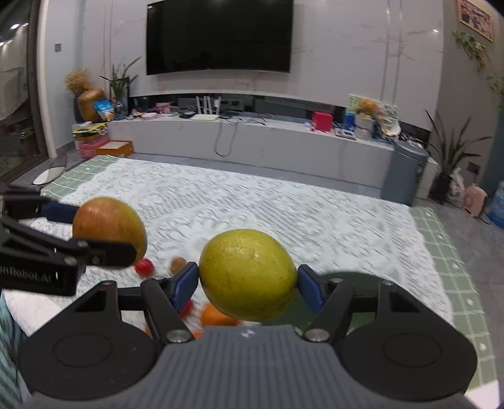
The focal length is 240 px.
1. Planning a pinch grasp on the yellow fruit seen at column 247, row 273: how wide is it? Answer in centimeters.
Approximately 5.8cm.
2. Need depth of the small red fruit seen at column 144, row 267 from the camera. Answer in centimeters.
Approximately 31.5cm.
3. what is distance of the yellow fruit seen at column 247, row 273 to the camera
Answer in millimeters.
Approximately 121mm.
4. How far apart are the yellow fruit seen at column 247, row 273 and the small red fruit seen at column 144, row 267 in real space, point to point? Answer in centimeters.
Approximately 25.0cm.
